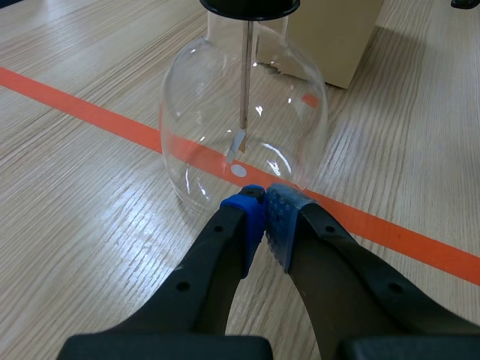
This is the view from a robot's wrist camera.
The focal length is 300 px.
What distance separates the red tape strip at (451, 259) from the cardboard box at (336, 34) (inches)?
The segment joining the red tape strip at (451, 259) and the cardboard box at (336, 34) has a length of 7.7 in.
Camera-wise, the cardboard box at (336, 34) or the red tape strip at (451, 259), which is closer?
Comparing the cardboard box at (336, 34) and the red tape strip at (451, 259), the smaller distance from the camera belongs to the red tape strip.
